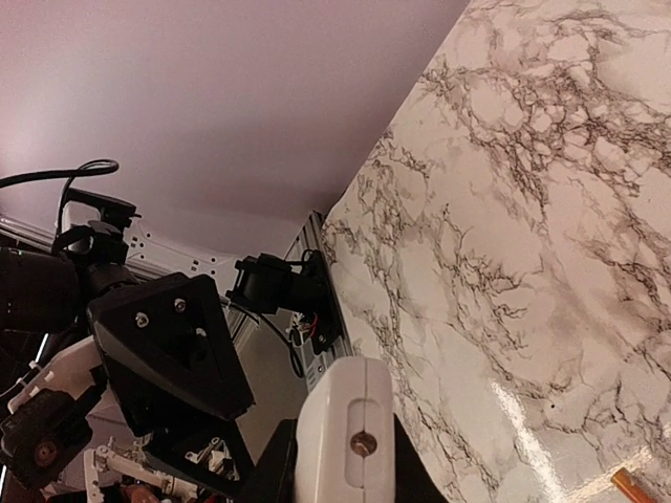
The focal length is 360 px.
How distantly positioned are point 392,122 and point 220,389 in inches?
21.42

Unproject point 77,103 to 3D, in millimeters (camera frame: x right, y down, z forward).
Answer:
(-459, -267, 516)

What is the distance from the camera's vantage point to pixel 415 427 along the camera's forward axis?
335mm

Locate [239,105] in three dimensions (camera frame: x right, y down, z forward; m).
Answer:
(-0.154, -0.252, 0.589)

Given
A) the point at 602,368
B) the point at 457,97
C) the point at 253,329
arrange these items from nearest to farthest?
1. the point at 602,368
2. the point at 457,97
3. the point at 253,329

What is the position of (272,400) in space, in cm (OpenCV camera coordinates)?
(-10.6, 29.1, 64.8)

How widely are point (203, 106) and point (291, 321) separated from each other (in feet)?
1.401

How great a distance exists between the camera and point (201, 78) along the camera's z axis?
1.791 ft

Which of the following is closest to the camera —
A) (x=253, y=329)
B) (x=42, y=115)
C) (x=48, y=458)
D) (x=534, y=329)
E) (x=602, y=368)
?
(x=48, y=458)

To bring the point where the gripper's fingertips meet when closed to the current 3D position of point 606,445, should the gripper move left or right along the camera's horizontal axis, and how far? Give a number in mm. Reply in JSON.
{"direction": "right", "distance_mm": 189}

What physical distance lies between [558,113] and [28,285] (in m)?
0.460

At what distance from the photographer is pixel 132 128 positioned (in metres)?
0.573

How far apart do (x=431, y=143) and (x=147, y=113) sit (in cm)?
48.5

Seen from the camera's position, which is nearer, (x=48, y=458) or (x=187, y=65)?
(x=48, y=458)

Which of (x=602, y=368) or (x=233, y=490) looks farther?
(x=602, y=368)

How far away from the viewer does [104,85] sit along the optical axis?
1.676 ft

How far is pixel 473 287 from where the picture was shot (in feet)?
1.100

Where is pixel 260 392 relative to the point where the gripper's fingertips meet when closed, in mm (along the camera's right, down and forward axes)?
(-143, 250, 616)

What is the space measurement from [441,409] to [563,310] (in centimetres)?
15.0

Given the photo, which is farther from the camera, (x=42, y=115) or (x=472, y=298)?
(x=42, y=115)

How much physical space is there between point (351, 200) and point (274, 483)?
581mm

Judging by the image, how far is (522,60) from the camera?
34.7 cm

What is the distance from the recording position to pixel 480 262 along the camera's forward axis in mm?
337

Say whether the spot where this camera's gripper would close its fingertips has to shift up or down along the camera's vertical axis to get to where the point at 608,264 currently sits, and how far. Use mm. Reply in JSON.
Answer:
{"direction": "up", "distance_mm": 39}

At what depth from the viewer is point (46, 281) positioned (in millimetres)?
186

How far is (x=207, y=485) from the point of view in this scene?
6.27 inches

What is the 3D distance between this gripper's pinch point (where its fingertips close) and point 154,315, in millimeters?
106
